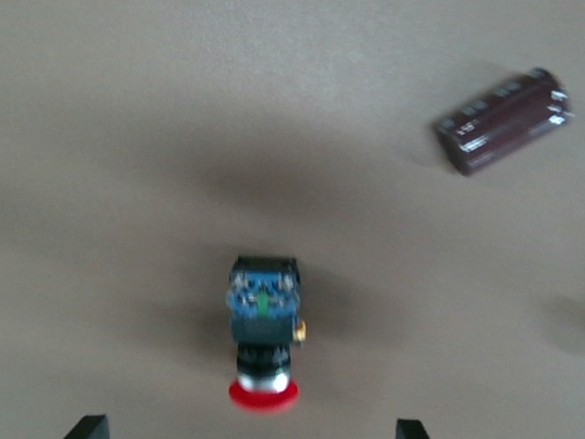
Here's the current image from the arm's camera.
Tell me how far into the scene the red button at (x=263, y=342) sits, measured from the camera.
24.4 centimetres

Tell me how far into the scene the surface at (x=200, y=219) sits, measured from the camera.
25.9 centimetres

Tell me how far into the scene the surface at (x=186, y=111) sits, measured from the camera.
24.6 centimetres

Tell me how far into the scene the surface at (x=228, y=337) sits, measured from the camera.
27.5 centimetres

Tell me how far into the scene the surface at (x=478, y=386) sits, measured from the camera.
28.0 centimetres

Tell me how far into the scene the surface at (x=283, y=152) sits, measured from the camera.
25.0 centimetres

